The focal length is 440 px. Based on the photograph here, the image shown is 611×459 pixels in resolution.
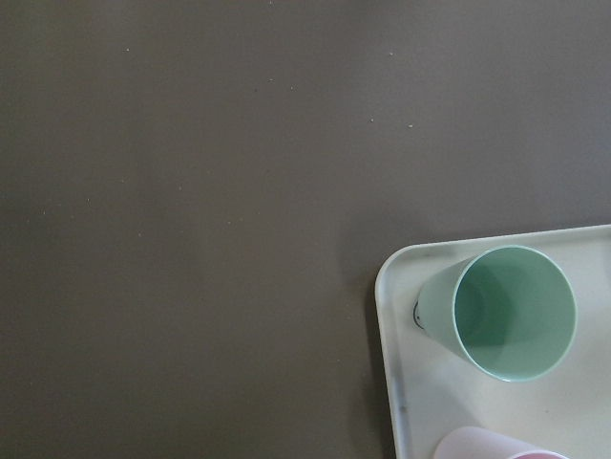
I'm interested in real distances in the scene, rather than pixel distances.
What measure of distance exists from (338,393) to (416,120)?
0.711 feet

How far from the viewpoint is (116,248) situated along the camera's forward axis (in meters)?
0.315

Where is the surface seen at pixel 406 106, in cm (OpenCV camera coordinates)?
(8.0, -10.0, 35.4)

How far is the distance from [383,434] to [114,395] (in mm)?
190

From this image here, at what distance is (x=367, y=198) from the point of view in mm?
340

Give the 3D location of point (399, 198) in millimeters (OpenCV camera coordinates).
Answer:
(72, -26, 343)

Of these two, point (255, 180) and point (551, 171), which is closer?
point (255, 180)

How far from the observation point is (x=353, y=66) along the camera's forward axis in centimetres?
35.4

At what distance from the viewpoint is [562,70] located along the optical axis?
37.5cm

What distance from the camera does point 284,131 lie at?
0.340 meters

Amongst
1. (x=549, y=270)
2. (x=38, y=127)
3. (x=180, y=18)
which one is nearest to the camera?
(x=549, y=270)

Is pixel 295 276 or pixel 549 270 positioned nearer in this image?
pixel 549 270

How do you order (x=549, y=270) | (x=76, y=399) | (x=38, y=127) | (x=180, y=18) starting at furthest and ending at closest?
1. (x=180, y=18)
2. (x=38, y=127)
3. (x=76, y=399)
4. (x=549, y=270)

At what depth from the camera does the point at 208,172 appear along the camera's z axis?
0.329m

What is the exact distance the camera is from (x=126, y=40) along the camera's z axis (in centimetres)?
33.5

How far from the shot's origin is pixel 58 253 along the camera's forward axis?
310 millimetres

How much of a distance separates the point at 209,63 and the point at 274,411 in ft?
0.858

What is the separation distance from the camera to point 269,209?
0.331m

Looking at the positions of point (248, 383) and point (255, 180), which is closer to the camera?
point (248, 383)

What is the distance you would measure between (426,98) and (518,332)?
18.9 centimetres

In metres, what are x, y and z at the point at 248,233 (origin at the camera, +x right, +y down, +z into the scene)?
(-0.042, 0.001, 0.326)

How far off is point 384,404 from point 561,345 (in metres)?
0.126

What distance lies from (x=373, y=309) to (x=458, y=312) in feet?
0.210
